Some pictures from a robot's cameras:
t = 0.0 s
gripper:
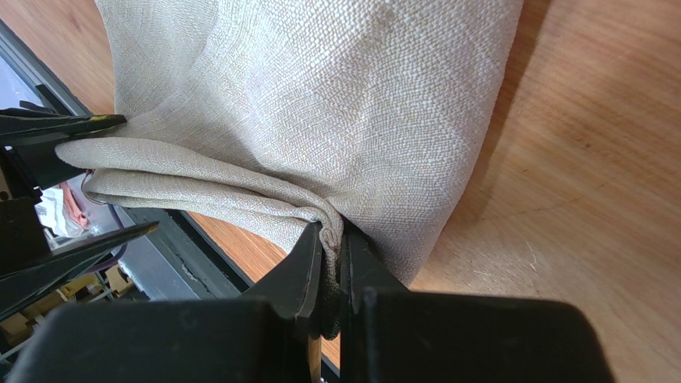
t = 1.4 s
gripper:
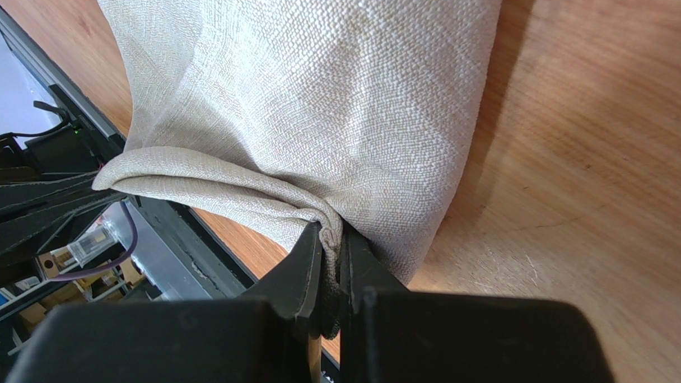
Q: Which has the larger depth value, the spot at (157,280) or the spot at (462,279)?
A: The spot at (157,280)
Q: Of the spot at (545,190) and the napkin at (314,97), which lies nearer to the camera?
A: The spot at (545,190)
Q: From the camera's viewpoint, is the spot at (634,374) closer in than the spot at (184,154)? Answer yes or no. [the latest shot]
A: Yes
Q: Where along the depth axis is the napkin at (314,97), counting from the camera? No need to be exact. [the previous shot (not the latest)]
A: Around 0.12 meters
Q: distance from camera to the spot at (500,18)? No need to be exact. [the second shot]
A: Around 0.08 meters
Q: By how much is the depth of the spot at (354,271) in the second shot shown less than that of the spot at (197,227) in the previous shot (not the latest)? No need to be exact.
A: 0.25 meters
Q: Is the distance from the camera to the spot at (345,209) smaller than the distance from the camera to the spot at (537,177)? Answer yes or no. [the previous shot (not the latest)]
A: No
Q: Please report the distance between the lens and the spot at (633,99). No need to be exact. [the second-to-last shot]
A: Around 0.07 meters
